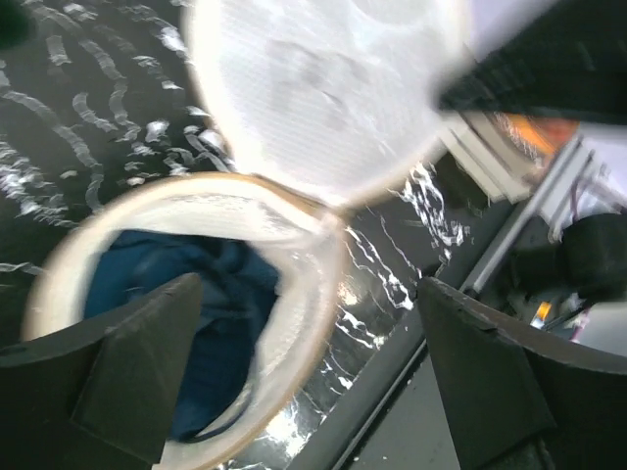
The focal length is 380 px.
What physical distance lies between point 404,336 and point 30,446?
349 millimetres

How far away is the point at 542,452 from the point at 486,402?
0.02m

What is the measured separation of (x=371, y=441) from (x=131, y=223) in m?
0.27

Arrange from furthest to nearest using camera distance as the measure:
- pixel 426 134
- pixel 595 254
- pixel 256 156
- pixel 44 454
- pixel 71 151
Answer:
pixel 595 254
pixel 71 151
pixel 256 156
pixel 426 134
pixel 44 454

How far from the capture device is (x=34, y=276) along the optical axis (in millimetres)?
270

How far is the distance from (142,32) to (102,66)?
0.06 meters

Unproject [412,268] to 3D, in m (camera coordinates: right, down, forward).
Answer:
(0.105, 0.032, 0.408)

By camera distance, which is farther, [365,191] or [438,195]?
[438,195]

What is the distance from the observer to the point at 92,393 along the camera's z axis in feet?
0.26

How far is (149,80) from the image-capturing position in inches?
13.73

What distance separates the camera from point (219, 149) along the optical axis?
14.06 inches

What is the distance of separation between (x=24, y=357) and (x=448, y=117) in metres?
0.18

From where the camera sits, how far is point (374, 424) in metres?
0.34

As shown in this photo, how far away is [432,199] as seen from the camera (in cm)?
44.8

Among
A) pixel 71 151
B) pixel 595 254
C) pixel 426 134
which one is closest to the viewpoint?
pixel 426 134

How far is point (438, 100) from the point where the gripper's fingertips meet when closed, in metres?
0.10

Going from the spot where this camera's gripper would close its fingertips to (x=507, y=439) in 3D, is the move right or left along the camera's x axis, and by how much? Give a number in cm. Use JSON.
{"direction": "right", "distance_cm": 4.4}

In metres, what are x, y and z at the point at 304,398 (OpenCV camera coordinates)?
(-0.009, 0.135, 0.322)

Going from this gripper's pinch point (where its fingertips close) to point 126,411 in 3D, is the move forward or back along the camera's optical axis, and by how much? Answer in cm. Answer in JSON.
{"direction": "back", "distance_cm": 5.7}

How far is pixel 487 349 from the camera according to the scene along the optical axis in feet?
0.30

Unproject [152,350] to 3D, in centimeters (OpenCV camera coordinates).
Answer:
(-4.5, 3.1, 10.5)

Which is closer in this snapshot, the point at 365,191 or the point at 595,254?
the point at 365,191

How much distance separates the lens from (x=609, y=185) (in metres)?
0.62

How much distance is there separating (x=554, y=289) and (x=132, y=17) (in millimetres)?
514

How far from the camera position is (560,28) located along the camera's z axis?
0.14 meters

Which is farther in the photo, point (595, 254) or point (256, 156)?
point (595, 254)

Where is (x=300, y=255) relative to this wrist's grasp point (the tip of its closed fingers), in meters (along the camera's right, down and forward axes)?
(-0.008, -0.008, 0.104)
